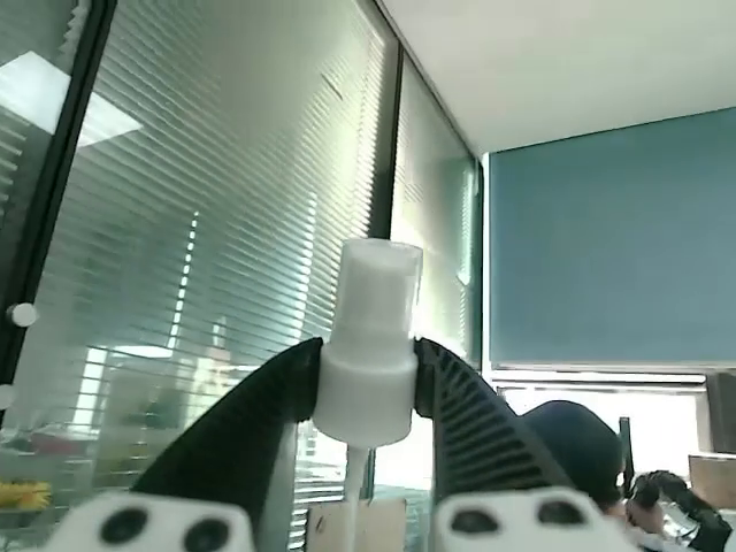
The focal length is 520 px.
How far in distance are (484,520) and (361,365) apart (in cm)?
5.7

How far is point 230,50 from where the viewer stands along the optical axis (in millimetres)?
970

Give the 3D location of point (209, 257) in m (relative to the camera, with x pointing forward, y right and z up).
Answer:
(0.916, -0.298, 0.034)

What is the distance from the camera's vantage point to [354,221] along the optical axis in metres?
1.284

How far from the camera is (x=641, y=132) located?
6.028 ft

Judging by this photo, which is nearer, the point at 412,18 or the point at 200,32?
the point at 200,32

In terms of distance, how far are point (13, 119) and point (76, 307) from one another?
257mm

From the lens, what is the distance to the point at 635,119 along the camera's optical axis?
1792 millimetres

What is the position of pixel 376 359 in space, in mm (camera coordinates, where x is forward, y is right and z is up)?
(125, 0, -20)

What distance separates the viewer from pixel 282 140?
1079 mm

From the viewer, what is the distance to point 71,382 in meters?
0.715

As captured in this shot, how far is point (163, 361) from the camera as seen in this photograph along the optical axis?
835 mm

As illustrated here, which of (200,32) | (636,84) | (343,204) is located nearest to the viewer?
(200,32)

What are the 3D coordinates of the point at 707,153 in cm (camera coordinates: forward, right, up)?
(172.7, 109.5, 40.8)

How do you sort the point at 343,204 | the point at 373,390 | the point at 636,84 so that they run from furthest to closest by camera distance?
the point at 636,84
the point at 343,204
the point at 373,390

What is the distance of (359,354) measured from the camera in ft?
0.412

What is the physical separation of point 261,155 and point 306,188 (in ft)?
0.454

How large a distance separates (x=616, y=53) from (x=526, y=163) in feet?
1.895

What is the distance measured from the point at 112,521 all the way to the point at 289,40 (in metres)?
1.182

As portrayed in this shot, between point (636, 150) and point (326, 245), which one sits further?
point (636, 150)

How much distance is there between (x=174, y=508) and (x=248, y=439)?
2.1cm

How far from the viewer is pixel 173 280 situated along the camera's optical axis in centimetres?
85.0
